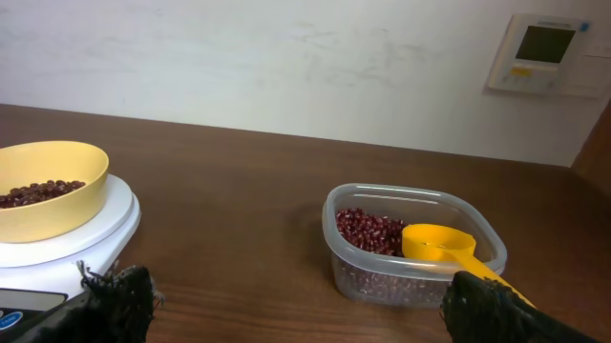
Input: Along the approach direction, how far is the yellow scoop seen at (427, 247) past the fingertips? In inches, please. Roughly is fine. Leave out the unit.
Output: 6
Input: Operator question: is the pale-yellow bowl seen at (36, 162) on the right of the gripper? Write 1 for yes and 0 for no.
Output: 0
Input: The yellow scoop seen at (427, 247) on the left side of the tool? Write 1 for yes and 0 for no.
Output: 0
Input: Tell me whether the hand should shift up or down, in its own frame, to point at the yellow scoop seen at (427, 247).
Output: down
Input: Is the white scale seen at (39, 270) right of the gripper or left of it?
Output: left
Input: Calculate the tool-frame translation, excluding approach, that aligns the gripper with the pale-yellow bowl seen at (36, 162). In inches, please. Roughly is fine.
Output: left: 11, down: 2
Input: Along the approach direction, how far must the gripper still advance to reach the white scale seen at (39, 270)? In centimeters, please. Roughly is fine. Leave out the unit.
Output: 13
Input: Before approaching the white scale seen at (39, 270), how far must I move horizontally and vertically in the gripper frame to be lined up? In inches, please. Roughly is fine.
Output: left: 9, down: 4
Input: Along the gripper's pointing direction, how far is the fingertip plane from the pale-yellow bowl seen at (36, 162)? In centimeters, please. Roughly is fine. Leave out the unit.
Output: 22
